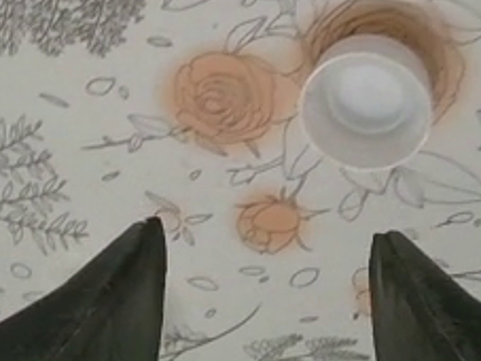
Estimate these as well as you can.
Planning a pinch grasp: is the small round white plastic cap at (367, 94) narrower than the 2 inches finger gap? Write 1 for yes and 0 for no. 1
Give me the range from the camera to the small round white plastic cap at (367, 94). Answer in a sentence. Along the camera's viewing axis, the small round white plastic cap at (367, 94) is 8.0 inches out.
